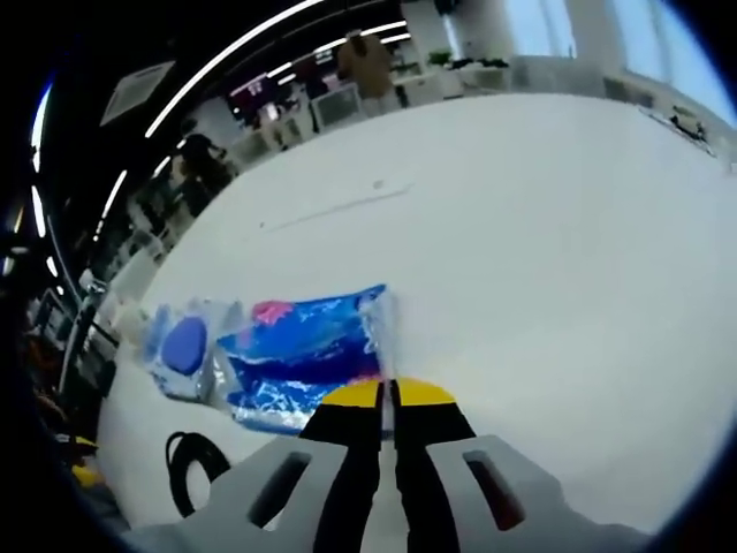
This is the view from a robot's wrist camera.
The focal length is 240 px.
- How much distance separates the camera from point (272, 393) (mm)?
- 138 mm.
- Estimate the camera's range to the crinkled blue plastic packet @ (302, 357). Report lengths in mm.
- 131 mm.
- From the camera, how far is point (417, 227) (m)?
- 0.224 m.
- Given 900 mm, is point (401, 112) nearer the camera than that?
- Yes.
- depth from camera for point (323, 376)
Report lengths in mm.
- 130 mm.
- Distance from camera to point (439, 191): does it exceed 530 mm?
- No.
